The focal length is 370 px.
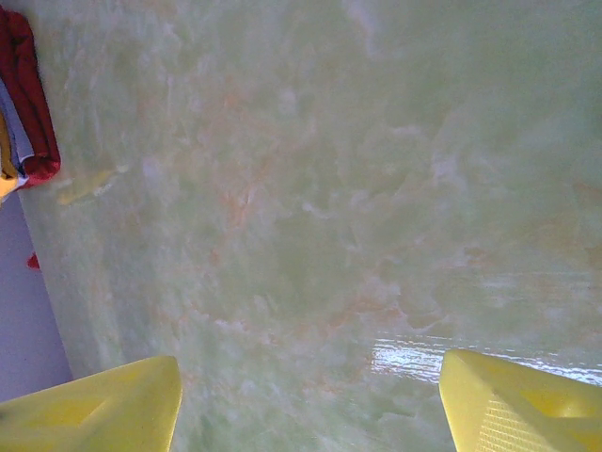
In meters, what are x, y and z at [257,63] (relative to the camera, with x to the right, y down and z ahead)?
(-0.027, -0.095, 0.213)

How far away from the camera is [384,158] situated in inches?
6.88

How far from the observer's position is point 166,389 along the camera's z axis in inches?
3.40

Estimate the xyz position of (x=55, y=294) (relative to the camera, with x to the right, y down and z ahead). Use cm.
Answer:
(-42.1, 11.5, 61.7)

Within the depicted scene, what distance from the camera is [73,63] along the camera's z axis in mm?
374

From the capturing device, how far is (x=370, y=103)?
17.3 centimetres

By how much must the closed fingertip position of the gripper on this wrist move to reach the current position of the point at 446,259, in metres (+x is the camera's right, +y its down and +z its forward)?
(0.063, -0.022, 0.073)

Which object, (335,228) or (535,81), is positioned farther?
(335,228)

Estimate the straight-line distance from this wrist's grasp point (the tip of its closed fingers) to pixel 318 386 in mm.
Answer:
162

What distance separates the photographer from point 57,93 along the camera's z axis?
0.418 metres

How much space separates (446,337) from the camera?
0.174m

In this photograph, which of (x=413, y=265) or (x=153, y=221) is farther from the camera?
(x=153, y=221)

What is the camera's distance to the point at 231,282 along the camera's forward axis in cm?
27.7

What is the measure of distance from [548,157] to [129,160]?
330mm

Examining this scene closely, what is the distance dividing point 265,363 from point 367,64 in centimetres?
21.2

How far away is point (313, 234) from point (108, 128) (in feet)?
0.857

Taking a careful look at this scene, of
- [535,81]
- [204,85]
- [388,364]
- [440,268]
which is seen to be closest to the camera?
[535,81]

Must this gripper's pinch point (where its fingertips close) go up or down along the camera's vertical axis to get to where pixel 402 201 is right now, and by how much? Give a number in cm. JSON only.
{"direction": "up", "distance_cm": 4.9}

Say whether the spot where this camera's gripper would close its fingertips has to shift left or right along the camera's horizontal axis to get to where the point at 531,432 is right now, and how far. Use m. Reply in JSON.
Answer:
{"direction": "right", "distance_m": 0.035}

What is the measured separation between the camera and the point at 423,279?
0.175m

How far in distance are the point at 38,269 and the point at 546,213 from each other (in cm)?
82.8

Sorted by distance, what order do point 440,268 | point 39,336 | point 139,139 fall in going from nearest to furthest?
1. point 440,268
2. point 139,139
3. point 39,336

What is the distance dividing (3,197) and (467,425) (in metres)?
0.575

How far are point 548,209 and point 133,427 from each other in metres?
0.148

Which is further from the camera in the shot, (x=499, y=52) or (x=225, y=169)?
(x=225, y=169)

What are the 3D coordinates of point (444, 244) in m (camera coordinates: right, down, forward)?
(0.063, 0.008, 0.165)

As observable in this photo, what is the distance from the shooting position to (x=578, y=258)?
0.133m
